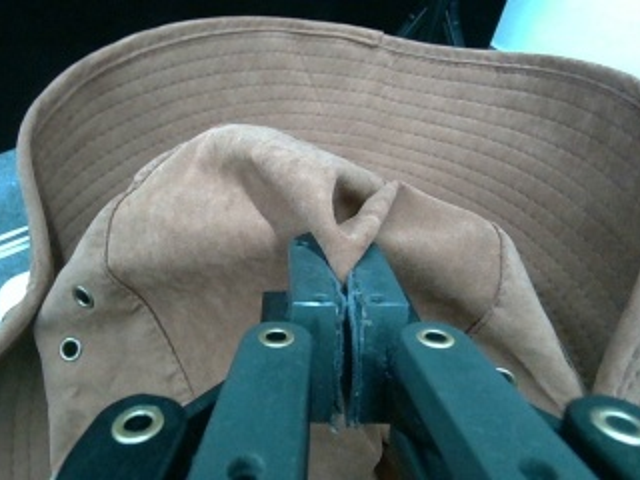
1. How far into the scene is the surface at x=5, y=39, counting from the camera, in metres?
The z-distance from the camera to the surface at x=5, y=39 is 1.001 metres.
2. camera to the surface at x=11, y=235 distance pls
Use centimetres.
Looking through the camera, the surface at x=11, y=235 is about 119.9 centimetres away.
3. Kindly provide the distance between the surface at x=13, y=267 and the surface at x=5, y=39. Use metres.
The actual distance between the surface at x=13, y=267 and the surface at x=5, y=39 is close to 0.588 metres.
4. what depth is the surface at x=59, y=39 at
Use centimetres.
The distance from the camera to the surface at x=59, y=39 is 105.5 centimetres.
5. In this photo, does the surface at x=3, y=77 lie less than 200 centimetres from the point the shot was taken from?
yes
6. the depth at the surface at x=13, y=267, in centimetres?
Looking through the camera, the surface at x=13, y=267 is about 114.1 centimetres away.
